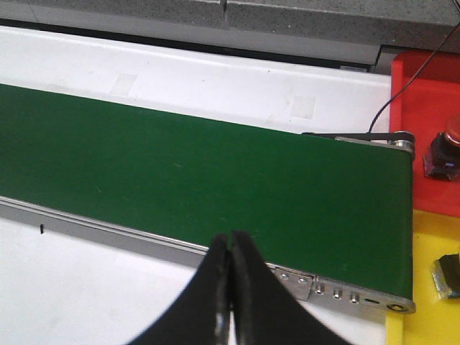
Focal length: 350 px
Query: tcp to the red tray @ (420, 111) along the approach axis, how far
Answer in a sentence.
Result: The fingertips would draw even with the red tray @ (420, 111) after a forward move of 0.369m.
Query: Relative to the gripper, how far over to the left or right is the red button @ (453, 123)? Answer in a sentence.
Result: In the left-right direction, the red button @ (453, 123) is displaced from the claw by 0.223m to the right.
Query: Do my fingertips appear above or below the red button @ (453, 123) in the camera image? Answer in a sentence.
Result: In the camera image, the fingertips are below the red button @ (453, 123).
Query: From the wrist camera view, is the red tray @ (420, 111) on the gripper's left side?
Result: No.
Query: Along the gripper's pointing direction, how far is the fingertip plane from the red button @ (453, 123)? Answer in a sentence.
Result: The axial distance from the jaws to the red button @ (453, 123) is 0.257m.
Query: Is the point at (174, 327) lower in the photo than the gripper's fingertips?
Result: Yes.
